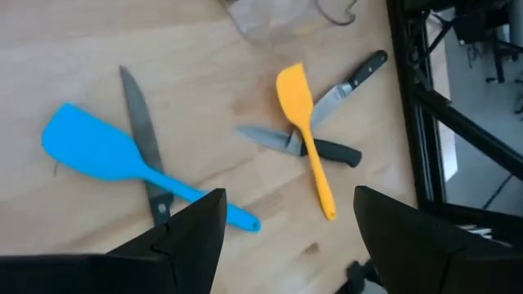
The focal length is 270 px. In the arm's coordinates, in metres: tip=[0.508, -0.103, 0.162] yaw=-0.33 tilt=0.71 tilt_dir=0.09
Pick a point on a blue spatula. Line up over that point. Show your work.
Blue spatula: pixel (97, 151)
Going straight down, the gripper lands at: (166, 160)
Gap right in the image: about -0.053 m
Gap up in the image: about 0.012 m
Image right, in the arm's axes = (cos(yaw), sin(yaw)) = (cos(-0.33), sin(-0.33)) = (0.946, -0.324)
Image up, in the arm's axes = (-sin(yaw), cos(yaw)) = (0.324, 0.946)
Move = gap right * image right + gap up * image up = -0.053 * (0.946, -0.324) + 0.012 * (0.324, 0.946) = (-0.046, 0.029) m
Target = tip + move = (0.508, -0.103) + (-0.046, 0.029) = (0.462, -0.074) m
Distance to move = sqrt((-0.046)^2 + 0.029^2) = 0.054 m
Lined up before the move (within 0.02 m)? 0.054 >= 0.02, so no
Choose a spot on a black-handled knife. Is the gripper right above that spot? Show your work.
Black-handled knife: pixel (144, 140)
Going straight down, the gripper lands at: (166, 160)
Gap right in the image: about -0.018 m
Gap up in the image: about 0.019 m
Image right, in the arm's axes = (cos(yaw), sin(yaw)) = (cos(-0.33), sin(-0.33)) = (0.946, -0.324)
Image up, in the arm's axes = (-sin(yaw), cos(yaw)) = (0.324, 0.946)
Move = gap right * image right + gap up * image up = -0.018 * (0.946, -0.324) + 0.019 * (0.324, 0.946) = (-0.011, 0.024) m
Target = tip + move = (0.508, -0.103) + (-0.011, 0.024) = (0.497, -0.079) m
Distance to move = sqrt((-0.011)^2 + 0.024^2) = 0.026 m
Lined up (within 0.02 m)? 0.026 >= 0.02, so no
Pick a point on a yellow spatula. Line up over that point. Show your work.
Yellow spatula: pixel (302, 122)
Going straight down, the gripper lands at: (166, 160)
Gap right in the image: about 0.142 m
Gap up in the image: about 0.034 m
Image right, in the arm's axes = (cos(yaw), sin(yaw)) = (cos(-0.33), sin(-0.33)) = (0.946, -0.324)
Image up, in the arm's axes = (-sin(yaw), cos(yaw)) = (0.324, 0.946)
Move = gap right * image right + gap up * image up = 0.142 * (0.946, -0.324) + 0.034 * (0.324, 0.946) = (0.145, -0.014) m
Target = tip + move = (0.508, -0.103) + (0.145, -0.014) = (0.653, -0.117) m
Distance to move = sqrt(0.145^2 + (-0.014)^2) = 0.146 m
Lined up before the move (within 0.02 m)? 0.146 >= 0.02, so no
